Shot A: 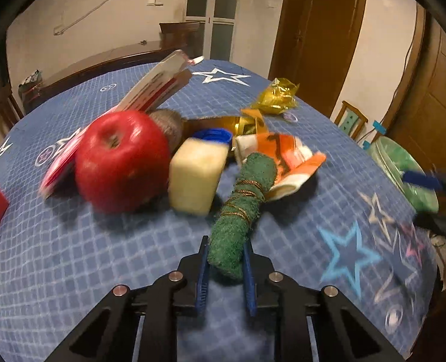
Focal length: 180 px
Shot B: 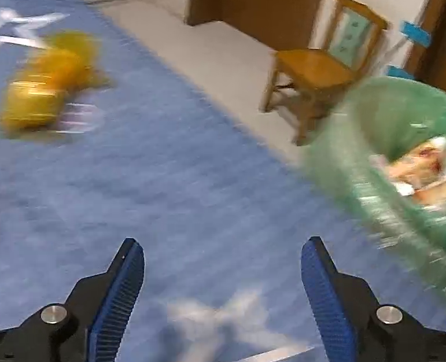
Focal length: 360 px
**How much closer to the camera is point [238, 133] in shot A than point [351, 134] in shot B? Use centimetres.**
10.3 centimeters.

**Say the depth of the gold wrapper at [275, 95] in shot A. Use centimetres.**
25.5 centimeters.

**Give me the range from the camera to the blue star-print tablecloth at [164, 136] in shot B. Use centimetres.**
25.2 centimeters.

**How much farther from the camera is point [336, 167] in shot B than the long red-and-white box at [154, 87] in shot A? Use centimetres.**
16.7 centimeters.

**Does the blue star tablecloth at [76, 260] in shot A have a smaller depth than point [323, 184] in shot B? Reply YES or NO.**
YES.

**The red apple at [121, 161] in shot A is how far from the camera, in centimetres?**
10.1 centimeters.

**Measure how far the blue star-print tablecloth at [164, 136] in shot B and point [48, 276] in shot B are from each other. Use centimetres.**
12.9 centimeters.

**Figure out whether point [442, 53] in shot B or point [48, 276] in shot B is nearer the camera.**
Point [48, 276] in shot B.

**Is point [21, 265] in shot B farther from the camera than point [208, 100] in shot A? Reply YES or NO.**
NO.

